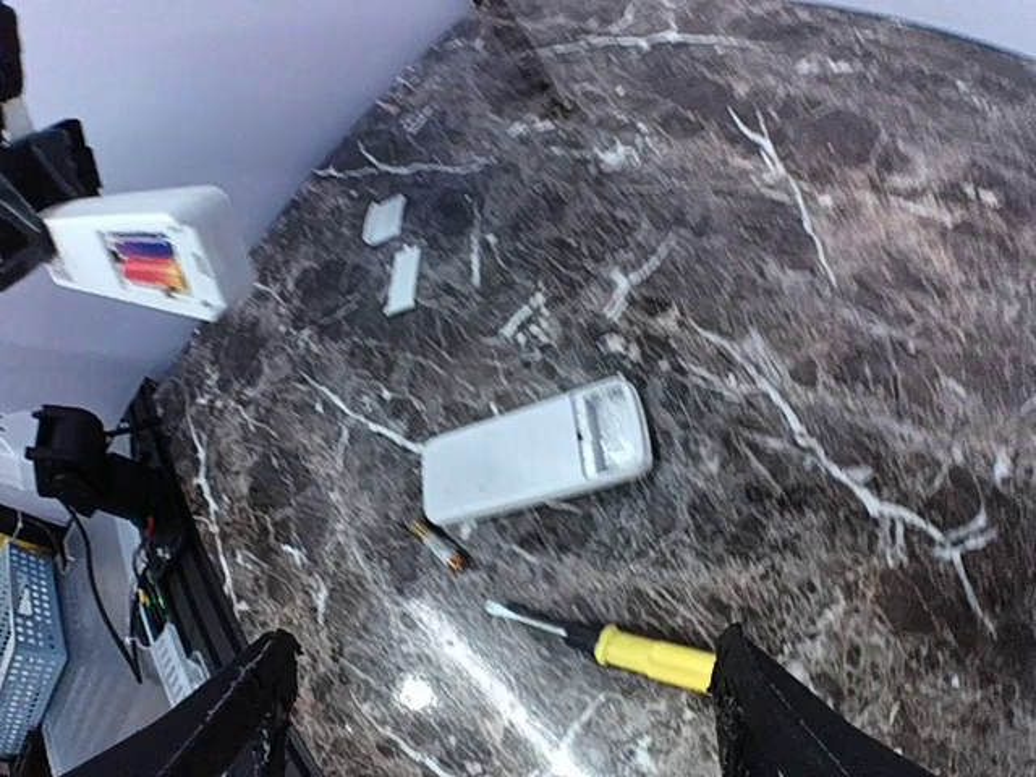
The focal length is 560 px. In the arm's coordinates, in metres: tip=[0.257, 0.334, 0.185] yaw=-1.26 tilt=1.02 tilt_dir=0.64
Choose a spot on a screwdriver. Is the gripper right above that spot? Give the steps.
Screwdriver: at (667, 662)
Going straight down, the gripper lands at: (673, 657)
Error right in the picture ≈ -0.003 m
Error up in the picture ≈ -0.002 m
Picture right, in the arm's axes = (cos(yaw), sin(yaw)) = (cos(-1.26), sin(-1.26)) = (0.306, -0.952)
Picture up, in the arm's axes = (-sin(yaw), cos(yaw)) = (0.952, 0.306)
Move = error right * picture right + error up * picture up = -0.003 * (0.306, -0.952) + (-0.002) * (0.952, 0.306) = (-0.003, 0.002) m
New position = tip + move = (0.257, 0.334) + (-0.003, 0.002) = (0.254, 0.336) m
Distance to move = sqrt((-0.003)^2 + 0.002^2) = 0.004 m
Lined up (within 0.02 m)? 0.004 < 0.02, so yes
